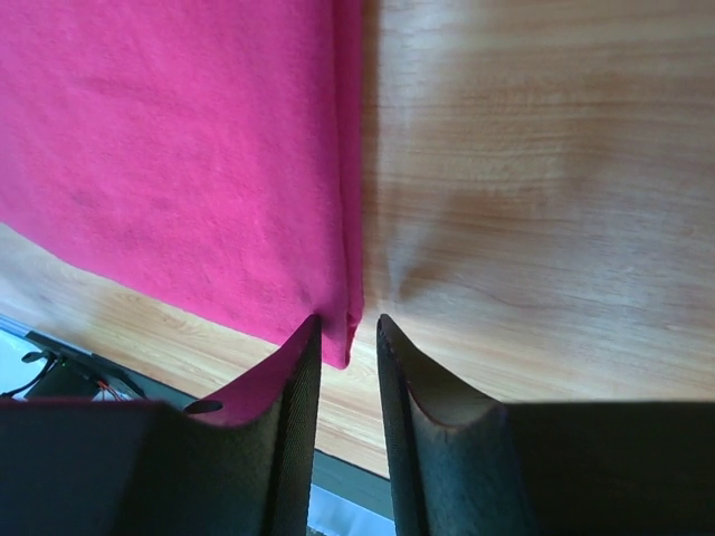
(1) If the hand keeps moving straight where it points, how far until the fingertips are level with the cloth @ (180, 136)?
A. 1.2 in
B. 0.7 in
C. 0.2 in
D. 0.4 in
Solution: A
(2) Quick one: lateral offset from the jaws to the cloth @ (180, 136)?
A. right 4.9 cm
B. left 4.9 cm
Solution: B
